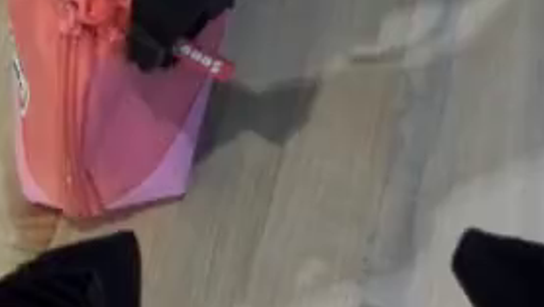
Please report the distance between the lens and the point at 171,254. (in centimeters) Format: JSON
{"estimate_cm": 31.9}
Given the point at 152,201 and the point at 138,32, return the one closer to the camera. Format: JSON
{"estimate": "point at 138,32"}
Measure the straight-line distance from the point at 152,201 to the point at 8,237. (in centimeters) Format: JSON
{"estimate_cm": 6.8}
